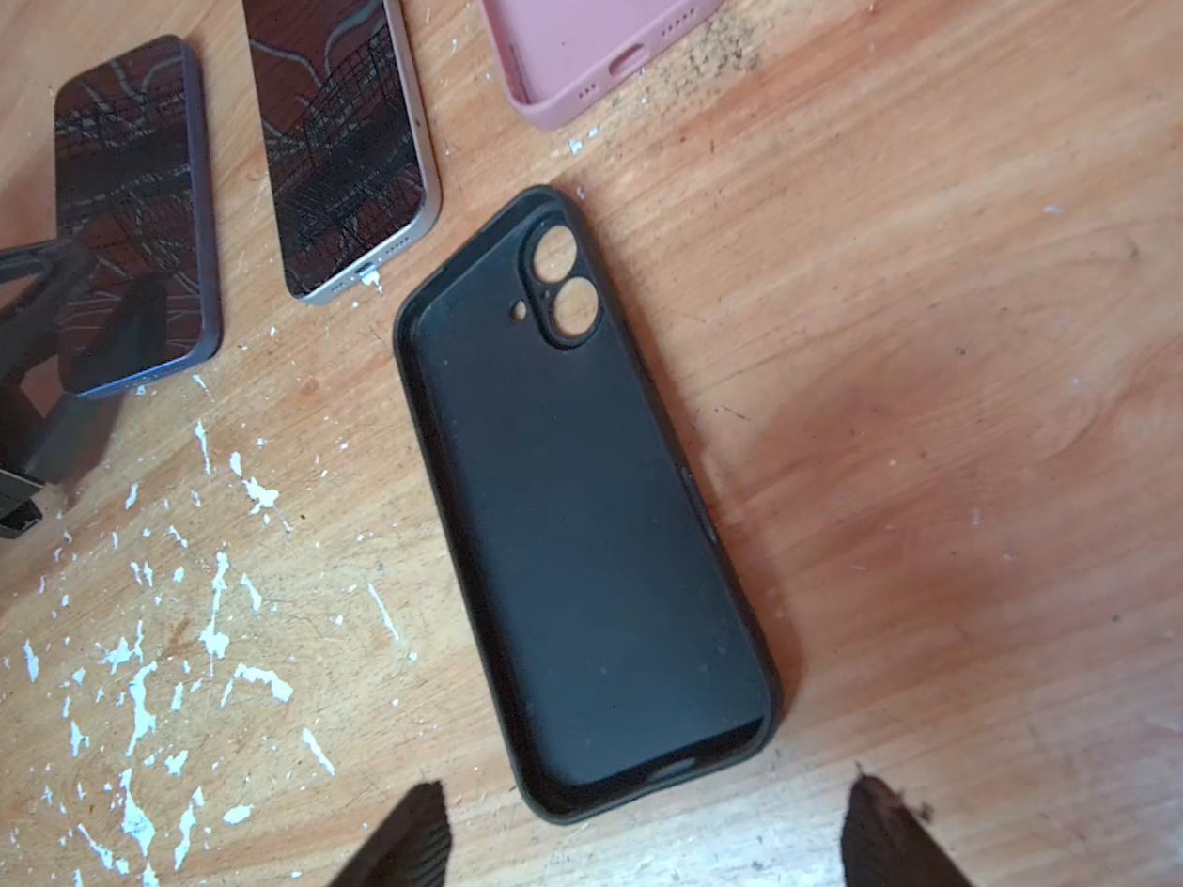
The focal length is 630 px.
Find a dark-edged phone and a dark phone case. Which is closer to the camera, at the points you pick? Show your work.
Dark-edged phone: pixel (132, 146), depth ≈ 28.9 cm
Dark phone case: pixel (633, 682), depth ≈ 15.9 cm
Compare the depths: 15.9 < 28.9
Closer to the camera: dark phone case
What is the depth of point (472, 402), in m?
0.190
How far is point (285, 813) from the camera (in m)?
0.212
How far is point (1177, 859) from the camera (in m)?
0.113
